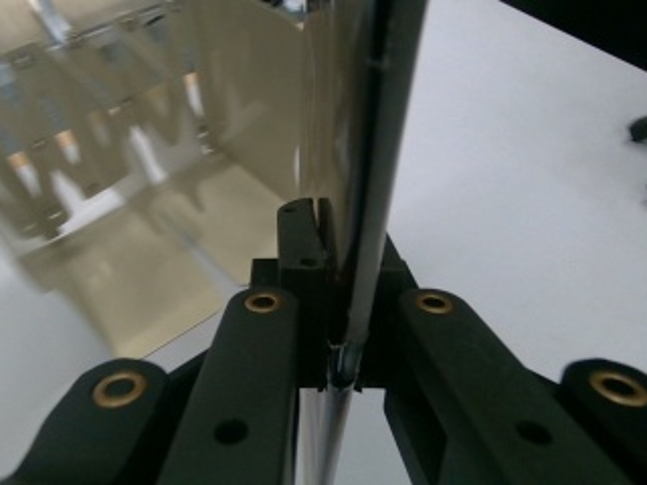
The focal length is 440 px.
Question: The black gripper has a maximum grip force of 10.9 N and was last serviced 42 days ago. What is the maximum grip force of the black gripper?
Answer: The black gripper's maximum grip force is 10.9 N.

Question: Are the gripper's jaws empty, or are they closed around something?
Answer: Closed around something

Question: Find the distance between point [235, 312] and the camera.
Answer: 75 mm

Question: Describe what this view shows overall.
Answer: A black gripper with brass-coloured rings at its joints reaches in from the bottom of the view, with a shiny, thin, upright object between its jaws. To the left is a beige structure with a row of slats or openings, and the rest of the background is mostly a plain pale surface.

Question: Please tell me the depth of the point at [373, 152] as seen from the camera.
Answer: 57 mm

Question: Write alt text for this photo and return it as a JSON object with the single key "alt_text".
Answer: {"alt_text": "Close view of a black robotic gripper with a shiny upright object between its jaws, against a pale background with a beige slatted structure on the left."}

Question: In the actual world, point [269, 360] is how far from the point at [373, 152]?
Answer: 32 mm

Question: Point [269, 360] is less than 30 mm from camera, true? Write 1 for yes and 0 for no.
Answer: 0

